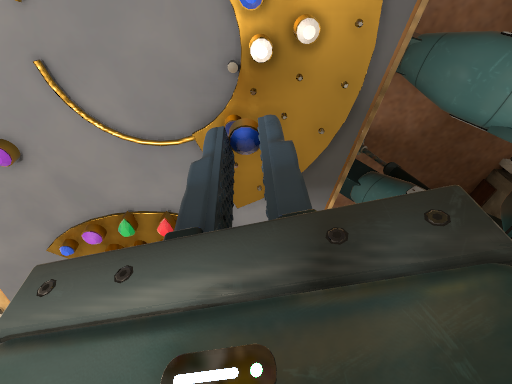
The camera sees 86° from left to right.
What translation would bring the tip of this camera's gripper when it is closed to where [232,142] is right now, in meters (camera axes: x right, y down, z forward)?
(-0.007, 0.004, -0.005)

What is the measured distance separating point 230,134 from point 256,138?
14 millimetres

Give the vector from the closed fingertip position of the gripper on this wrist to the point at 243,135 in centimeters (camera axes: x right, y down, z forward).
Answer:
(-0.1, 0.1, -0.9)

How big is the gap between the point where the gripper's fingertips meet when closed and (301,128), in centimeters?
5.7

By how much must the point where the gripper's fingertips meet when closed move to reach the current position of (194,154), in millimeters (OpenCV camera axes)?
(-40, 2, 54)

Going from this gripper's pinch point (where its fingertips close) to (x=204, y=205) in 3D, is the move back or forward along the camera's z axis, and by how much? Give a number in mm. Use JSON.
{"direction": "back", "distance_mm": 52}

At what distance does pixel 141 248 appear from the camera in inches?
2.79

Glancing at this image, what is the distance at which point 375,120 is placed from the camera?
1.10 m

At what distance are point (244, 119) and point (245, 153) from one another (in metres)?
0.02

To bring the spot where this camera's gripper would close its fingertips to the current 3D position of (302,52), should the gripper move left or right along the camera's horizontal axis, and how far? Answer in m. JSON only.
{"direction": "right", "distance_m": 0.032}

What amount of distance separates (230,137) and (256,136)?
0.045 feet

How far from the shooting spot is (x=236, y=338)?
0.157 feet

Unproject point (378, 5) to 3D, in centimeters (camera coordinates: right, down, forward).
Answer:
(6.5, -9.8, 14.6)

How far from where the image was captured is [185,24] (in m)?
0.15

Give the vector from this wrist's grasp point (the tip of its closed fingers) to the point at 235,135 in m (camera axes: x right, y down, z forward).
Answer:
(-0.005, 0.000, -0.008)

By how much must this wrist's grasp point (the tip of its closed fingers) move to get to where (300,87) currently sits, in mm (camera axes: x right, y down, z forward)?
(33, -36, 22)

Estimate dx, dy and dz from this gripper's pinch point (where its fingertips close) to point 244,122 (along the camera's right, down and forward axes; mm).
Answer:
(0, -6, -7)

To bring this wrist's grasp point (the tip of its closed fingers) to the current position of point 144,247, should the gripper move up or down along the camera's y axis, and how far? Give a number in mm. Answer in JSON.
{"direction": "down", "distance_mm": 44}

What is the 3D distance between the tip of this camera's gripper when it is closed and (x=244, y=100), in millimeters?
39

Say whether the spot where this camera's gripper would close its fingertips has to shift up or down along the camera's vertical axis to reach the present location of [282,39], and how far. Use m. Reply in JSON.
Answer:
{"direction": "up", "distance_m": 0.056}
